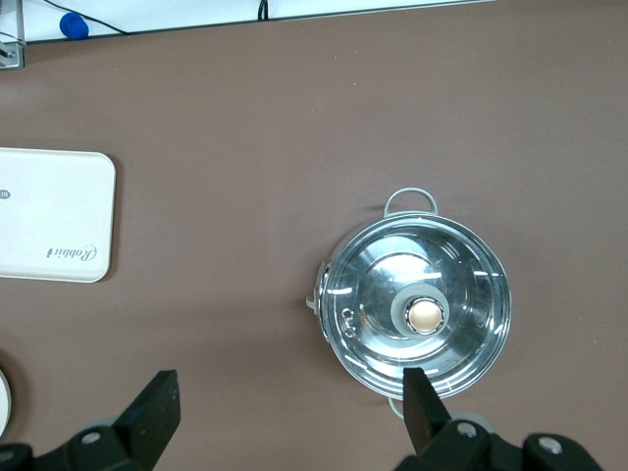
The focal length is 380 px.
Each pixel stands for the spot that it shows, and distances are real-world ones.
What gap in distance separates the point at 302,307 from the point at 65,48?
614 millimetres

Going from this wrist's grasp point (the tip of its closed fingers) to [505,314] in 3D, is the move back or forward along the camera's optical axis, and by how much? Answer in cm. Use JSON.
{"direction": "forward", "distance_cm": 31.5}

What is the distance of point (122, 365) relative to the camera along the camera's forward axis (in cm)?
64.2

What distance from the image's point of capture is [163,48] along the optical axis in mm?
652

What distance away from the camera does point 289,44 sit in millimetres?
641

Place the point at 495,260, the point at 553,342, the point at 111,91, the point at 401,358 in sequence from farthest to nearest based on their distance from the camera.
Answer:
1. the point at 111,91
2. the point at 553,342
3. the point at 401,358
4. the point at 495,260

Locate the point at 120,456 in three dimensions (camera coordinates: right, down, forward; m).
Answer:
(-0.048, 0.054, 0.093)

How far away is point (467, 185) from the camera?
0.623m

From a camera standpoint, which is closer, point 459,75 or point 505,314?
point 505,314

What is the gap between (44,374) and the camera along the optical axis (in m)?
0.647

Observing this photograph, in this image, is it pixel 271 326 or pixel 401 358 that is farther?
pixel 271 326

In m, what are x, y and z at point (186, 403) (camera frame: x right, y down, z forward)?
(-0.218, 0.281, 0.635)

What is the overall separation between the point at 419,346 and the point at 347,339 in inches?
4.93

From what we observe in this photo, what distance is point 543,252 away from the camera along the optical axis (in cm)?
61.5

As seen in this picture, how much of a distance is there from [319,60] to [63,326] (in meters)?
0.632

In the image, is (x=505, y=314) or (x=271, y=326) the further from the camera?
(x=271, y=326)

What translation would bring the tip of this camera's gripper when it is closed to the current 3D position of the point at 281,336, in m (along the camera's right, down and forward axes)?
(-0.048, 0.105, 0.468)

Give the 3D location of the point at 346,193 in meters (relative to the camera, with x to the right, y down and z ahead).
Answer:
(0.050, -0.072, 0.632)

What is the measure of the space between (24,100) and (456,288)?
31.15 inches

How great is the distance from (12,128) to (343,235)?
610mm

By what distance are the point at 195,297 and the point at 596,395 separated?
0.673 meters

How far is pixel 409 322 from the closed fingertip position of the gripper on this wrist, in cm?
30.1

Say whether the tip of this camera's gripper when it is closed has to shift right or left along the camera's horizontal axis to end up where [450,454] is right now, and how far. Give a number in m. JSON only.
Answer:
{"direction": "right", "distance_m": 0.044}

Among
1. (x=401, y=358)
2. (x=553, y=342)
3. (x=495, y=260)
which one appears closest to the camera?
(x=495, y=260)

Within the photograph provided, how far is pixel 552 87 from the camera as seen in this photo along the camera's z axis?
62.0cm

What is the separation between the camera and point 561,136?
617mm

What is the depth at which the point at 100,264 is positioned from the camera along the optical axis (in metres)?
0.638
